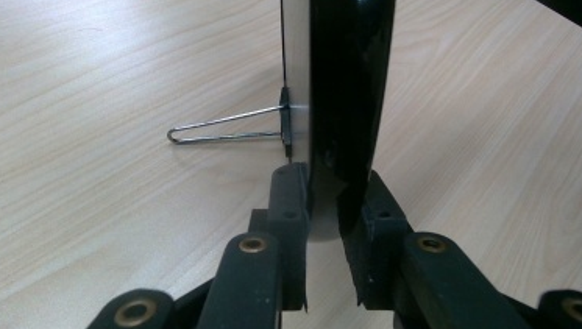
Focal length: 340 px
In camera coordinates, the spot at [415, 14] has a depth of 34.1 centimetres.
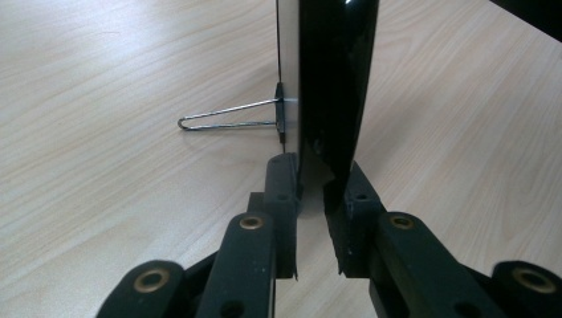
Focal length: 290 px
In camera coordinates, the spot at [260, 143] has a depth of 21.2 centimetres.
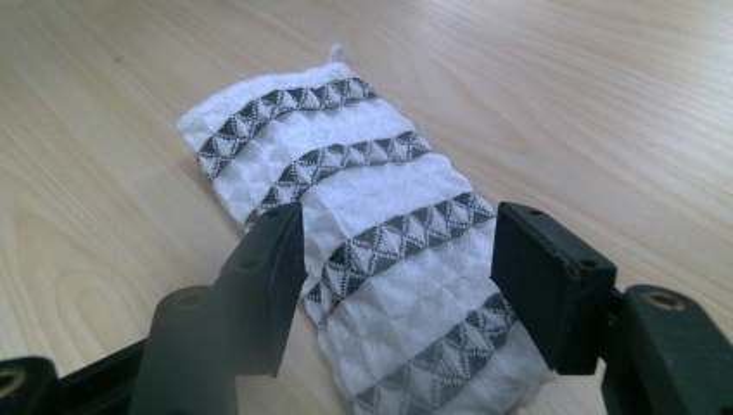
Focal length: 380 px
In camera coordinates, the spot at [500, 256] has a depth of 8.6 centimetres.
